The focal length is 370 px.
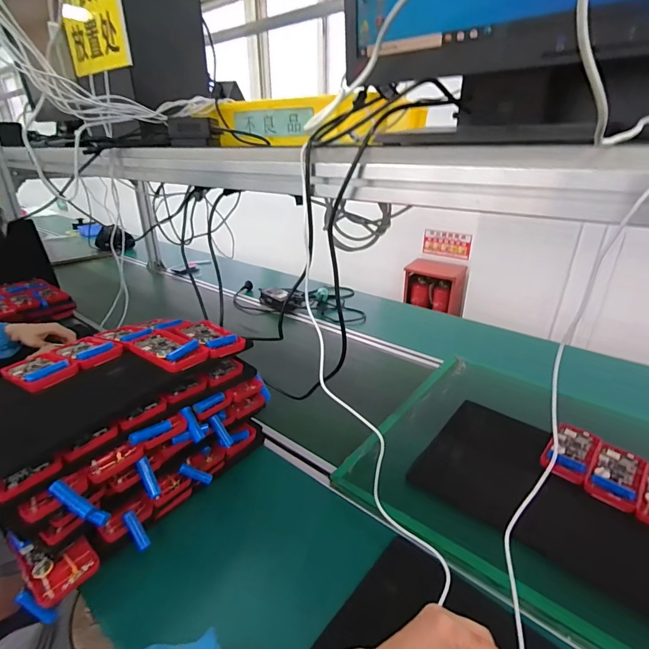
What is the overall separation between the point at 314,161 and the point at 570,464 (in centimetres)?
59.6

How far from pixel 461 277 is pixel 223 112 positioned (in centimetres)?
181.4

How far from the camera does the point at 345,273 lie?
2.462 meters

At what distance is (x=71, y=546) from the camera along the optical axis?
456mm

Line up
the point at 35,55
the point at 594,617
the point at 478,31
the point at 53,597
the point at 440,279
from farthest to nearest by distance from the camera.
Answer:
the point at 440,279 > the point at 35,55 > the point at 594,617 > the point at 53,597 > the point at 478,31

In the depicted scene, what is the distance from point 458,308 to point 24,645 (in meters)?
2.253

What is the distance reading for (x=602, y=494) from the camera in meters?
0.543

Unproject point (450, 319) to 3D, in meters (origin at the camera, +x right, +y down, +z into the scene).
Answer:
(0.732, -0.027, 2.182)

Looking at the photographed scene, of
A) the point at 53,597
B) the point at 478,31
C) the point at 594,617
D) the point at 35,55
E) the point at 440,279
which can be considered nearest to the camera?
the point at 478,31

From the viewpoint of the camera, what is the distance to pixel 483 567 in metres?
0.464

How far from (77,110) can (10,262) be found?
0.788 m

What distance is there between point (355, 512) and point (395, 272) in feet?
6.469

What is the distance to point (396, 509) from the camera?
0.552 meters

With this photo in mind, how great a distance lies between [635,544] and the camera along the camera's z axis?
52.2cm

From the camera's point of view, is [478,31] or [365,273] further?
[365,273]

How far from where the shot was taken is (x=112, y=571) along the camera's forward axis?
46.3cm

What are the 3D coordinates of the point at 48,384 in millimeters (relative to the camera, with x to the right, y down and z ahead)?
(-365, 79, 495)

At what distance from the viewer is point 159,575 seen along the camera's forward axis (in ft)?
1.601

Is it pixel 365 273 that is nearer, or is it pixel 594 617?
pixel 594 617

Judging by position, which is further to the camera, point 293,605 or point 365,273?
point 365,273

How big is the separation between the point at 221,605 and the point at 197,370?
315mm

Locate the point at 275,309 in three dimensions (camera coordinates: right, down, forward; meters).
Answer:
(-0.160, -0.048, 1.236)

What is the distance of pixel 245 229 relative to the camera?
52.20 inches
